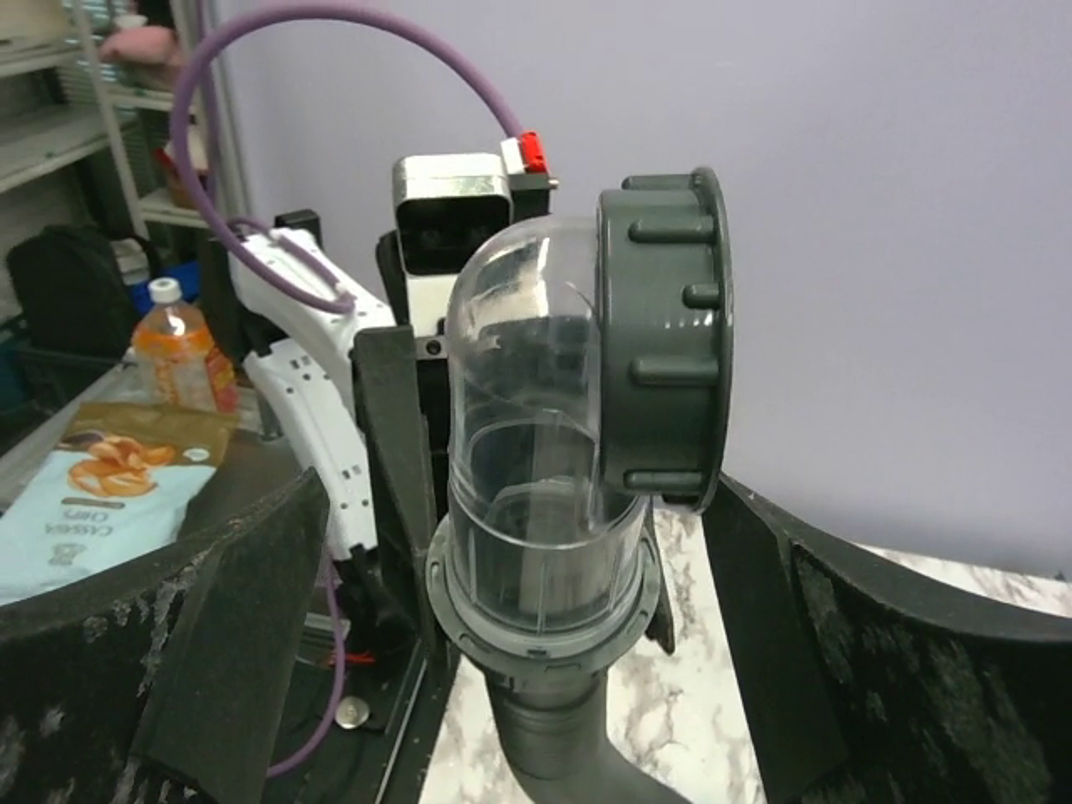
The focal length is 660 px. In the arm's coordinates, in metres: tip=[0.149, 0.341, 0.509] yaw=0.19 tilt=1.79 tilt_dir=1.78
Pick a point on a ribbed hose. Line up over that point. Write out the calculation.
Ribbed hose: at (563, 761)
Spot straight below the gripper: (513, 492)
Gap right in the image: about 0.027 m
Gap up in the image: about -0.003 m
Image right, in the arm's axes = (cos(yaw), sin(yaw)) = (cos(0.19), sin(0.19)) = (0.982, 0.189)
Image up, in the arm's axes = (-sin(yaw), cos(yaw)) = (-0.189, 0.982)
Move = gap right * image right + gap up * image up = 0.027 * (0.982, 0.189) + (-0.003) * (-0.189, 0.982) = (0.027, 0.002) m
New position = tip + move = (0.149, 0.341) + (0.027, 0.002) = (0.176, 0.343) m
Distance to move = sqrt(0.027^2 + 0.002^2) = 0.027 m
Already lined up (within 0.02 m)? 0.027 >= 0.02, so no
